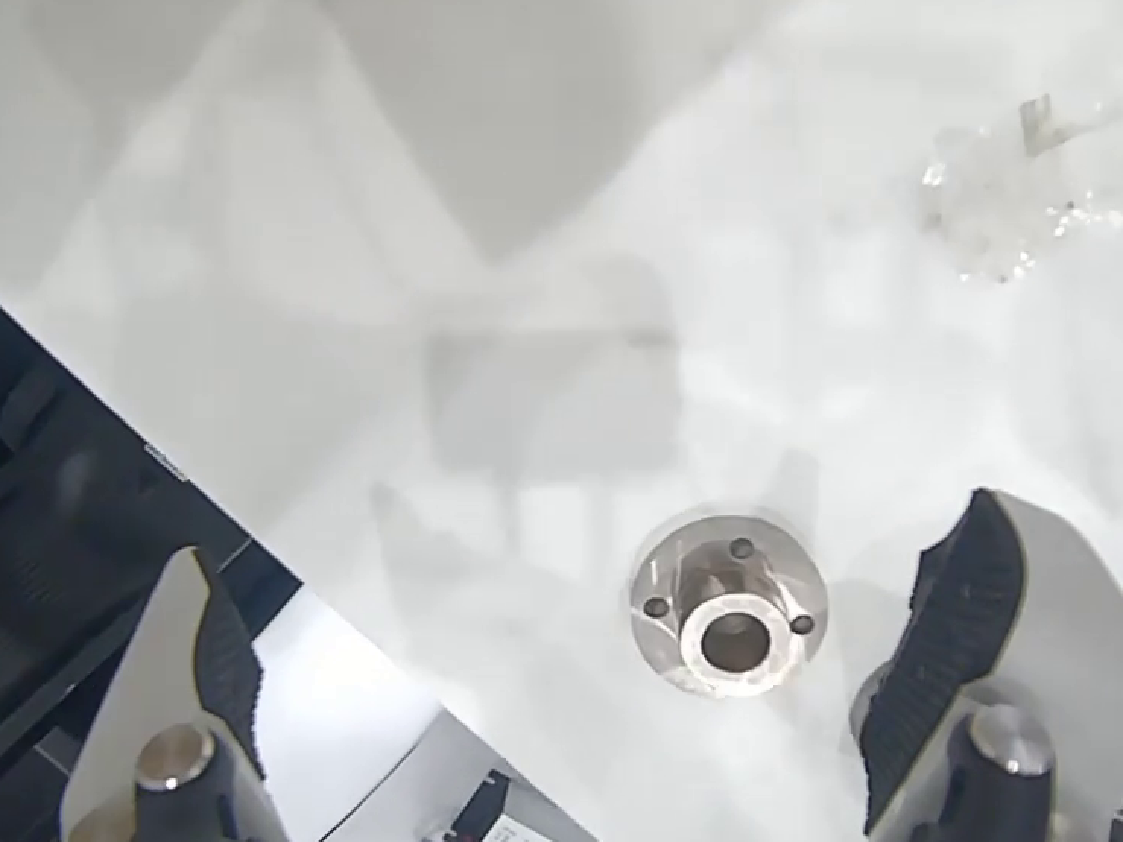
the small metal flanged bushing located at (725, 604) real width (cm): 5.9
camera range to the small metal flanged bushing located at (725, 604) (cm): 19.6
